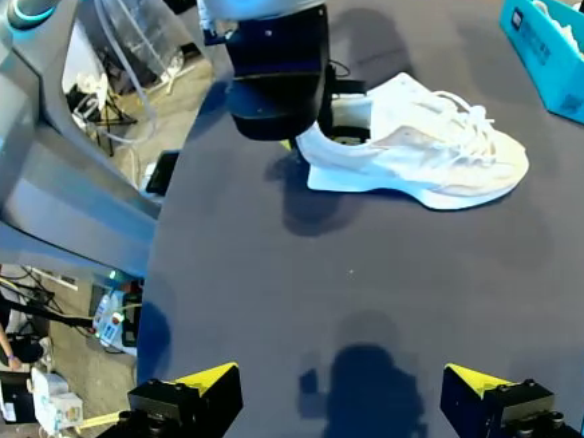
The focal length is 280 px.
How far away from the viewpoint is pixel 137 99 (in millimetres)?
2186

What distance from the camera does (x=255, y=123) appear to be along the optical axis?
0.627ft

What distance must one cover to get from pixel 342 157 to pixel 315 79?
0.366ft

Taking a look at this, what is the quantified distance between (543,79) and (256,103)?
52.3 centimetres

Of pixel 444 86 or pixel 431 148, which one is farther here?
pixel 444 86

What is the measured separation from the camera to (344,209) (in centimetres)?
34.1

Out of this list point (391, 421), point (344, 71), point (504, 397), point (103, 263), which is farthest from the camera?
point (103, 263)

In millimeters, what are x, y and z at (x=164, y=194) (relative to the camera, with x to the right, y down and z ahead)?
(-514, -112, 1049)

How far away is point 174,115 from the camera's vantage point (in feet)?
6.03

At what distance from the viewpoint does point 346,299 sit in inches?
11.73

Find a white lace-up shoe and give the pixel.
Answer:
[423, 152]

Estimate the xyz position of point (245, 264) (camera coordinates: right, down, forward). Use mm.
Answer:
(-59, 55, 348)

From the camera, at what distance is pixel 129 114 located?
211.7 centimetres

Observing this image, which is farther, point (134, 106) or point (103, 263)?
point (134, 106)

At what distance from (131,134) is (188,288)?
2.12 m

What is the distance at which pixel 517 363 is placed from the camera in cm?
21.0

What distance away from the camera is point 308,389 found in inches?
10.59

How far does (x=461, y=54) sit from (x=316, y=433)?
672 millimetres
